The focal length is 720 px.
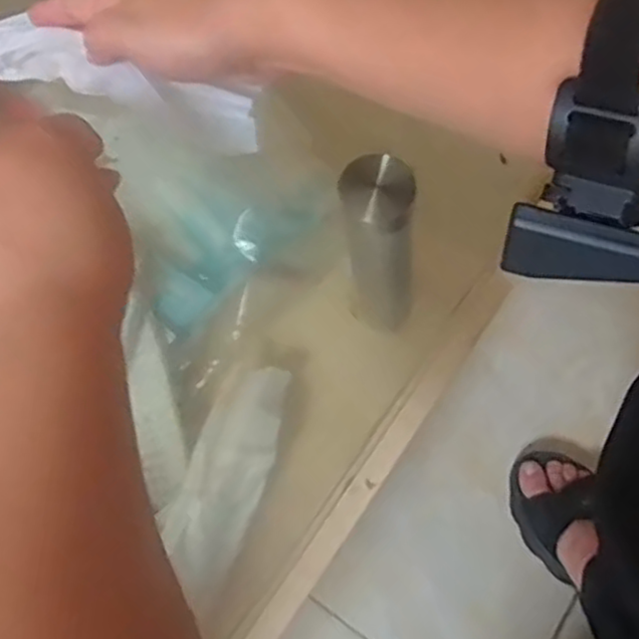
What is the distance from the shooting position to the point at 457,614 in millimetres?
758

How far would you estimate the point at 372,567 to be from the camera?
0.769 metres

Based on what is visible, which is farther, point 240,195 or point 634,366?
point 634,366

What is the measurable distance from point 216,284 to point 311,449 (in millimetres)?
130

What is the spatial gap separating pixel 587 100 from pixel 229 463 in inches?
12.07

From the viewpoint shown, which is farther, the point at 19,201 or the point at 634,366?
the point at 634,366

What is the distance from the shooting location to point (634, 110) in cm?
22.9

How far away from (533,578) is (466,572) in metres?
0.070

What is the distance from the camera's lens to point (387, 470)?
49.0 cm

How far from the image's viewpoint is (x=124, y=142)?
0.483 meters

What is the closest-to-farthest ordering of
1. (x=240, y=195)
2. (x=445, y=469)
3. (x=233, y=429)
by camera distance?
(x=233, y=429) < (x=240, y=195) < (x=445, y=469)

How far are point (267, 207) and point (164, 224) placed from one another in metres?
0.073

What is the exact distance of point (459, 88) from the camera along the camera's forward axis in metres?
0.271

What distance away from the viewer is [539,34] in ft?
0.789

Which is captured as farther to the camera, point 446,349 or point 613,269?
point 446,349

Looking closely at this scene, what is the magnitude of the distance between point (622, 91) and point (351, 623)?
65.0 cm

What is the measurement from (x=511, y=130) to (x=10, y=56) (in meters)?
0.255

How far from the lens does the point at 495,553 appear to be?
30.37 inches

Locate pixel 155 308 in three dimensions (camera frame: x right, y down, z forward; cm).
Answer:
(-11.0, -0.8, 48.8)

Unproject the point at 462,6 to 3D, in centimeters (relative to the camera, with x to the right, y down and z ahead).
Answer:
(5.3, -11.6, 25.5)

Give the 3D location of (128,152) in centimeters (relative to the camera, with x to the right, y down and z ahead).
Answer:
(-12.9, -11.3, 48.6)

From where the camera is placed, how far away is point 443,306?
50.9 cm

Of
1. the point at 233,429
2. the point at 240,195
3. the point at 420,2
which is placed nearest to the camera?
the point at 420,2
